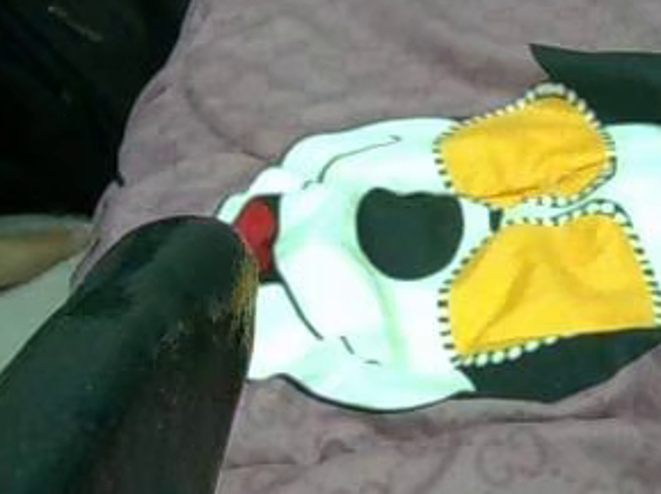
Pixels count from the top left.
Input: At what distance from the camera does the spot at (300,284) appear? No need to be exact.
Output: 0.30 m
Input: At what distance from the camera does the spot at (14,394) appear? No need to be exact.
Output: 0.07 m
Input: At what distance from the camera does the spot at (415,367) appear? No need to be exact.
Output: 0.27 m
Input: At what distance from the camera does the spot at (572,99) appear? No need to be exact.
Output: 0.37 m
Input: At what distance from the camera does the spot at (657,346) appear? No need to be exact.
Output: 0.23 m
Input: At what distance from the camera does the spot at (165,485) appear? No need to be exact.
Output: 0.08 m
